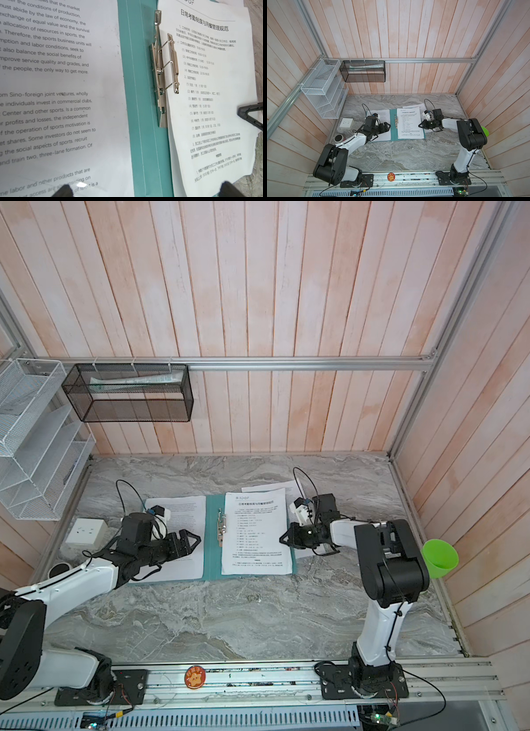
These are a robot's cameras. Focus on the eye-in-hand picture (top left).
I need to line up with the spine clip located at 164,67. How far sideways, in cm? It comes to 2.4 centimeters right.
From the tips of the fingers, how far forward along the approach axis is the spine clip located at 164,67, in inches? The spine clip located at 164,67: 5.3 inches.
